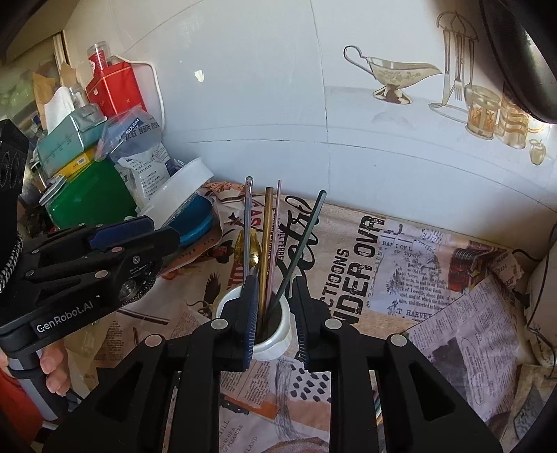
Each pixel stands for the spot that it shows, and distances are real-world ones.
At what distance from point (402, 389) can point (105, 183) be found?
51.6cm

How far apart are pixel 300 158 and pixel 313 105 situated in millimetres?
103

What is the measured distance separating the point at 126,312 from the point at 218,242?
254mm

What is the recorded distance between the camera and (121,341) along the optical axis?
1.000 ft

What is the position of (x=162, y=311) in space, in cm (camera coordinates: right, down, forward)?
(-20.6, 15.3, 34.7)

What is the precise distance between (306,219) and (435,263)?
10.87 inches

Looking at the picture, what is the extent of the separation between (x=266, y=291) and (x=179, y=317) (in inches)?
7.90

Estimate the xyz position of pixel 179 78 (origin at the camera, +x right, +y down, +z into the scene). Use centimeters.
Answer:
(-18.4, -29.9, 31.7)

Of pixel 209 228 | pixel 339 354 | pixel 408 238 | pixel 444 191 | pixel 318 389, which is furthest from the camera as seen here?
pixel 209 228

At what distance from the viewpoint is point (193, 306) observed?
1.142ft

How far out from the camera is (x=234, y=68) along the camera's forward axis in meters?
0.27

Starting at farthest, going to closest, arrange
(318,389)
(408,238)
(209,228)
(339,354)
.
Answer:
(209,228), (408,238), (318,389), (339,354)

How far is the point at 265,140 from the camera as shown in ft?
1.19

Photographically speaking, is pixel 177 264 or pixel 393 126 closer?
pixel 393 126

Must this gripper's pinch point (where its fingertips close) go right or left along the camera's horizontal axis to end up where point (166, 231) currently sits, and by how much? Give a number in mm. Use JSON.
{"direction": "left", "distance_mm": 71}

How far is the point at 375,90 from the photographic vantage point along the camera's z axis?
22.0 centimetres

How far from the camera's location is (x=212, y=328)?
7.4 cm

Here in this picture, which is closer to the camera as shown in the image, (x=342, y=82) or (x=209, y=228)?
(x=342, y=82)

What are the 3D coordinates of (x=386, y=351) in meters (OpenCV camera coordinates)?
(0.042, 0.044, 0.061)

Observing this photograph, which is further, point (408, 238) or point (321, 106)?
point (408, 238)

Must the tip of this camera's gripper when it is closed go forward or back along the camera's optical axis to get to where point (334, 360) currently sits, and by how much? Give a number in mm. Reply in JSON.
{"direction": "back", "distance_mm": 64}

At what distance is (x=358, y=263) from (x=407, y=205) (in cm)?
13.7

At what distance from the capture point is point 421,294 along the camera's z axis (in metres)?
0.28

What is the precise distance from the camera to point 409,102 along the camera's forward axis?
207 millimetres

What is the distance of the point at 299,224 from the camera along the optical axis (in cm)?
43.9

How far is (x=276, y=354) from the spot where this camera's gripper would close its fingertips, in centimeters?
18.2

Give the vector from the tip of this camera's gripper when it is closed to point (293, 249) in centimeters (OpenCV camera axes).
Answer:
(3.8, -0.1, 27.1)
